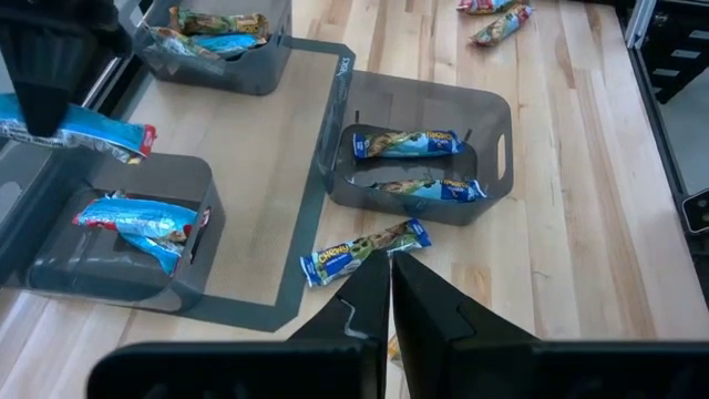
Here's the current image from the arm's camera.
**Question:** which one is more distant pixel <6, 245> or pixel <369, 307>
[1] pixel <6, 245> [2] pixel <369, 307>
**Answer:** [1] pixel <6, 245>

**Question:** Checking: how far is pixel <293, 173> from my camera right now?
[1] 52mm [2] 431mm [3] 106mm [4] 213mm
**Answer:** [2] 431mm

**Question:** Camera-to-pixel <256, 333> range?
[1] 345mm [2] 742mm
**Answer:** [1] 345mm

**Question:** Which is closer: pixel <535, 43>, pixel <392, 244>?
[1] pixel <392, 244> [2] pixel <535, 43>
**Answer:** [1] pixel <392, 244>

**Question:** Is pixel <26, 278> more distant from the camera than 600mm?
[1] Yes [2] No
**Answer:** [2] No

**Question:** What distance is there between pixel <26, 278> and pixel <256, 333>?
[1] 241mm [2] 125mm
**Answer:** [1] 241mm

